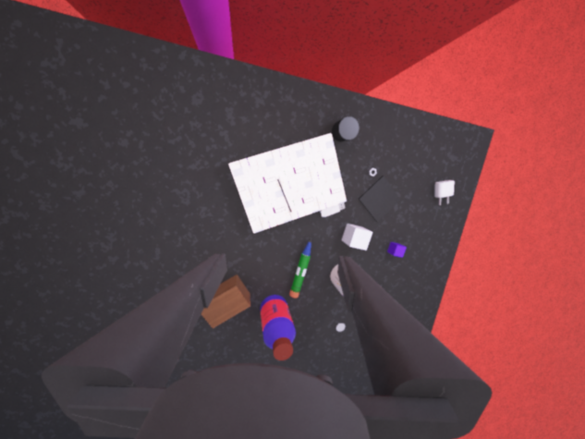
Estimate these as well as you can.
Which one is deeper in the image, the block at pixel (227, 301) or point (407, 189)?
point (407, 189)
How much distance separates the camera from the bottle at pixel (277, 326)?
approx. 0.351 m
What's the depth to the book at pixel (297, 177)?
approx. 0.364 m
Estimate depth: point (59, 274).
approx. 0.344 m
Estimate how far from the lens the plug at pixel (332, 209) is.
approx. 0.407 m
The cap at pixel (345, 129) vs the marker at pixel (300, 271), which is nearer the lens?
the cap
